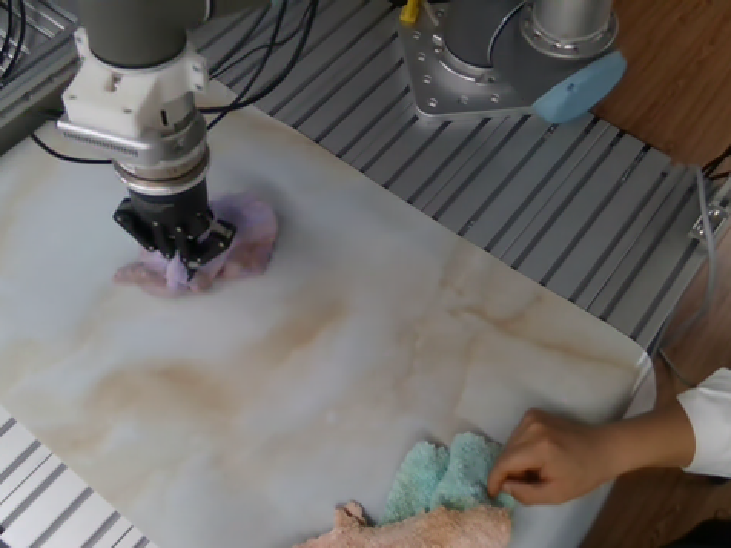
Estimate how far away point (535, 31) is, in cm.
83.2
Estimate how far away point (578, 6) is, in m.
0.767
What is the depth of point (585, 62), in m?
0.832
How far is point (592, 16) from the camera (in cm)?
77.8
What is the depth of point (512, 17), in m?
0.892
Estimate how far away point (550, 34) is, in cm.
81.5
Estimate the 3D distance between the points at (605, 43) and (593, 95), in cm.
8.9
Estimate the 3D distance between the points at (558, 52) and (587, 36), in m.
0.036
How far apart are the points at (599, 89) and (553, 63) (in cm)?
9.5
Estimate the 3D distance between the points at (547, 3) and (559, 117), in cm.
15.8
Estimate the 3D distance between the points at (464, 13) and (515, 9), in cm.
7.5
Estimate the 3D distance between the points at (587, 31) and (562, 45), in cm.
3.1
